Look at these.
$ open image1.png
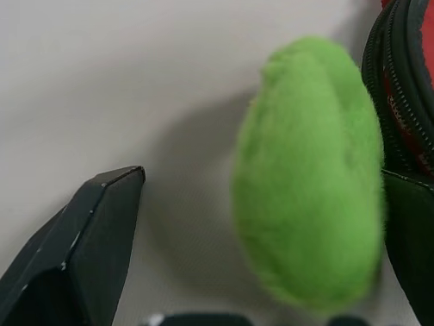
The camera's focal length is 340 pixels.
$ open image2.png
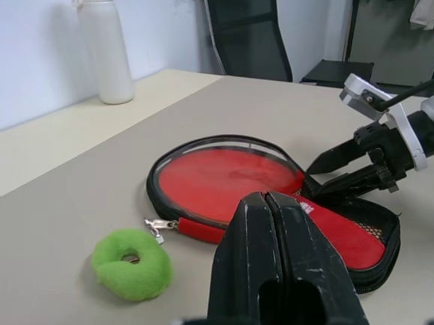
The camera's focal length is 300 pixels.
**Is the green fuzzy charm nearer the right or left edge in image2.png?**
Left.

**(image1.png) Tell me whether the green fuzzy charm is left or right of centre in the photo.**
Right.

